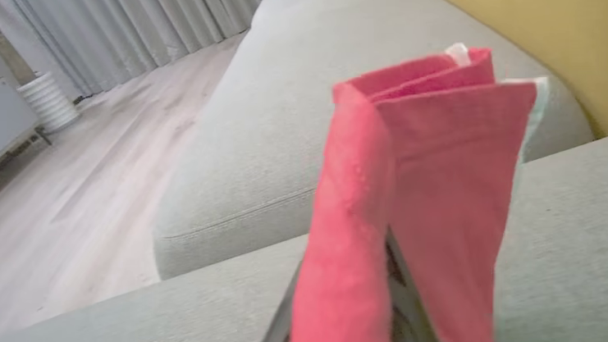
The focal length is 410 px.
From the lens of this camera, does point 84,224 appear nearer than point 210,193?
No

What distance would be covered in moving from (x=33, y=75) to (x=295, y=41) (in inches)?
110.92

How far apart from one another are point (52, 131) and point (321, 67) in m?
3.020

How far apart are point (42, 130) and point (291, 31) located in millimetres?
2543

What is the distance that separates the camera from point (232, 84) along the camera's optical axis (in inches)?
33.16

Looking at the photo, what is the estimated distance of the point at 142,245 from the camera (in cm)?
123.3

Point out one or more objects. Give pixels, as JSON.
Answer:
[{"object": "red cloth", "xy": [430, 195]}]

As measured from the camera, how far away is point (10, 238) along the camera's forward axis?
5.708ft

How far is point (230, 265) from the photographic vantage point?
0.341 metres

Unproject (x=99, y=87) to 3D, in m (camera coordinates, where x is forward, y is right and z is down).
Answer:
(3.722, -1.741, -0.712)

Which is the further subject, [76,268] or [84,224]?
[84,224]

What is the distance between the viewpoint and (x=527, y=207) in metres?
0.252

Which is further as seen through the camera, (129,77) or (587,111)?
(129,77)

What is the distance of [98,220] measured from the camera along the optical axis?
59.37 inches

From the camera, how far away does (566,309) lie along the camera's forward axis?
0.181m

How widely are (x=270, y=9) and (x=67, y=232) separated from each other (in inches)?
42.96

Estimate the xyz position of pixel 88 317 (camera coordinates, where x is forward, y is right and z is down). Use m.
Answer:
(0.366, -0.187, 0.129)

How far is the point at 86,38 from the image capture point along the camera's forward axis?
352.5cm
